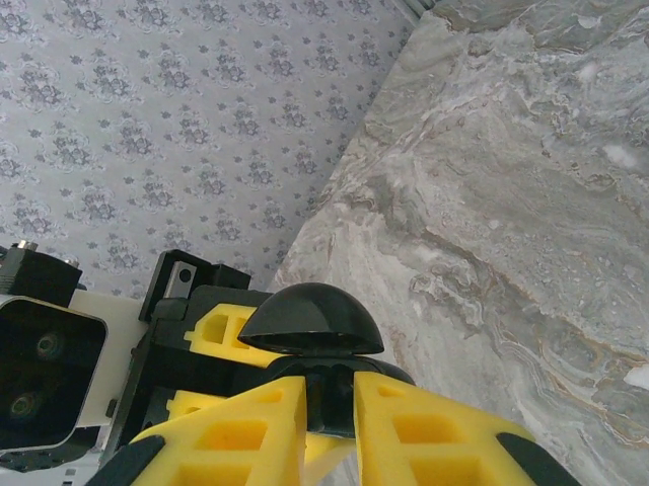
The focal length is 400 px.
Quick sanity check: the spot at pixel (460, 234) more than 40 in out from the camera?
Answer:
no
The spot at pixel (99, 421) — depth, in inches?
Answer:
5.8 in
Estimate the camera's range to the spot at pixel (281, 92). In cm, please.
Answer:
67.7 cm
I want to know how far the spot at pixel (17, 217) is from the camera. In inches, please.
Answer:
22.0 in
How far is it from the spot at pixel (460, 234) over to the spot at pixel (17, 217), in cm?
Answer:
60.0 cm
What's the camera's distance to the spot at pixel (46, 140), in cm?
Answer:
55.0 cm
